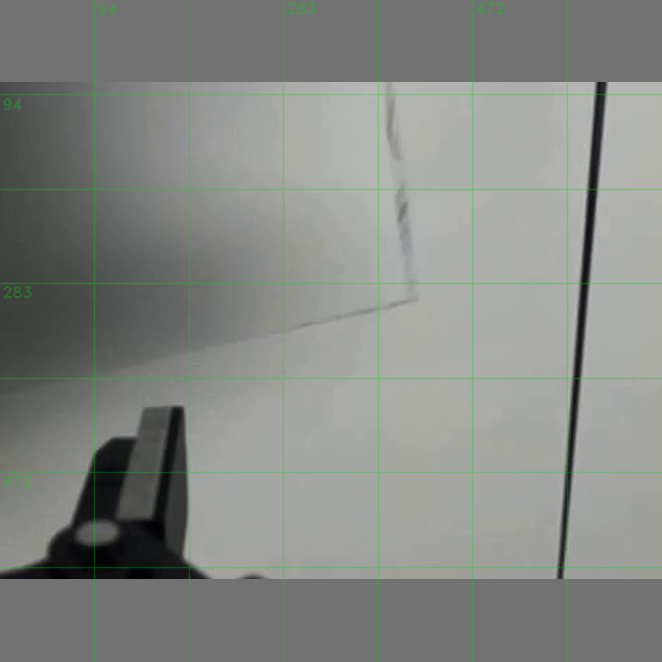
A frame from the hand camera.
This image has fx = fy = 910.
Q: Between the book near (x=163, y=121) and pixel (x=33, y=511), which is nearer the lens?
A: book near (x=163, y=121)
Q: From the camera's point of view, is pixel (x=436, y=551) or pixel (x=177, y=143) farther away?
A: pixel (x=436, y=551)
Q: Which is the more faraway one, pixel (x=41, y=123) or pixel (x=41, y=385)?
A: pixel (x=41, y=385)
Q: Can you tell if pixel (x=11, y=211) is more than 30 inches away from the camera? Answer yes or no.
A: no
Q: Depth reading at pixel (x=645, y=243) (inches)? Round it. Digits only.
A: 18
